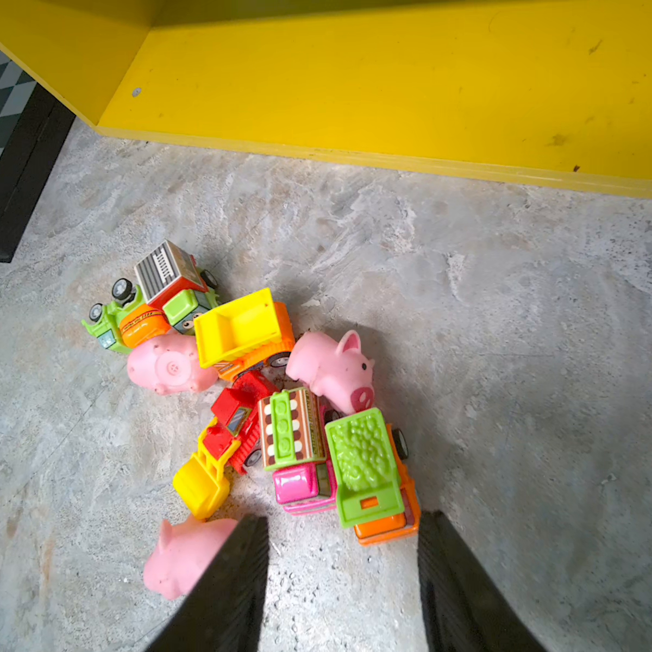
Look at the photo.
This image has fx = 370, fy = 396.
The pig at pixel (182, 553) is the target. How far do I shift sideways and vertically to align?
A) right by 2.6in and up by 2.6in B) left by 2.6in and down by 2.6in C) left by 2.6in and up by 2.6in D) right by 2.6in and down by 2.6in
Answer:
B)
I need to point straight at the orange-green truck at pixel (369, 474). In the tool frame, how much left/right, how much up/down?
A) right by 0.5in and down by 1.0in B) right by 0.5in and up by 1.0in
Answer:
A)
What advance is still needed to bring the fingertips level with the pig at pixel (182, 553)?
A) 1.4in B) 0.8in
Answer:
A)
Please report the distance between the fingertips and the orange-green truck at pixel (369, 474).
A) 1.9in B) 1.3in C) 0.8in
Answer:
A)
